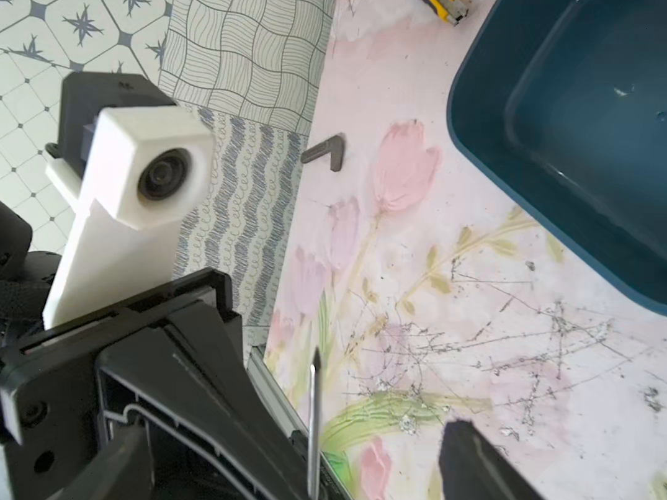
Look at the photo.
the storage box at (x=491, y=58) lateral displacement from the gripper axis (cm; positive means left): -16.4
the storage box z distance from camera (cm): 34.8
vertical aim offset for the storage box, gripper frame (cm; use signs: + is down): -3.7
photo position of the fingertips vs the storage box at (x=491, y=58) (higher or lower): lower
